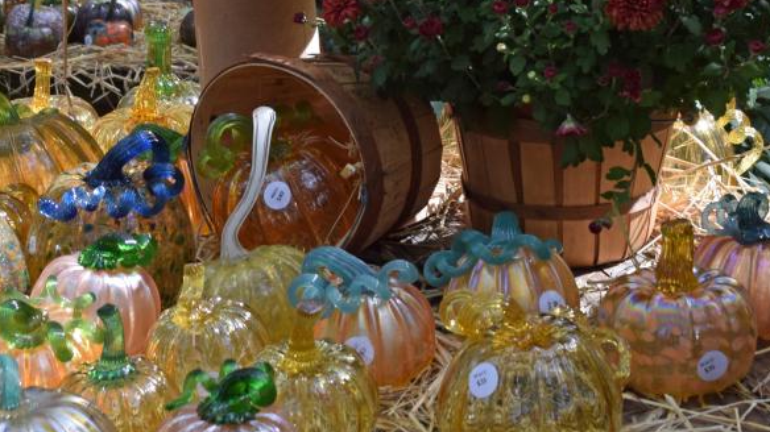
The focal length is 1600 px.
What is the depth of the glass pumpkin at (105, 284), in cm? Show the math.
Edges: (30, 293), (160, 293)
Real span ≈ 19.1 cm
Span in the image = 160 − 30 = 130 px
Depth = focal length × real span ÷ span in the image = 1600 × 19.1 ÷ 130 = 235.1 cm
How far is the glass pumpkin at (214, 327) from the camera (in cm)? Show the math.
Edges: (184, 267), (265, 347)
Real span ≈ 15.5 cm
Span in the image = √((265 − 184)² + (347 − 267)²) = 114 px
Depth = focal length × real span ÷ span in the image = 1600 × 15.5 ÷ 114 = 217.5 cm
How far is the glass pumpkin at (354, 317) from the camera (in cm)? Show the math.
Edges: (292, 306), (431, 307)
Real span ≈ 19.7 cm
Span in the image = √((431 − 292)² + (307 − 306)²) = 139 px
Depth = focal length × real span ÷ span in the image = 1600 × 19.7 ÷ 139 = 226.8 cm
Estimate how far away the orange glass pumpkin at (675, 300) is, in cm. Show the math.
Edges: (631, 274), (724, 392)
Real span ≈ 20.9 cm
Span in the image = √((724 − 631)² + (392 − 274)²) = 150 px
Depth = focal length × real span ÷ span in the image = 1600 × 20.9 ÷ 150 = 222.9 cm
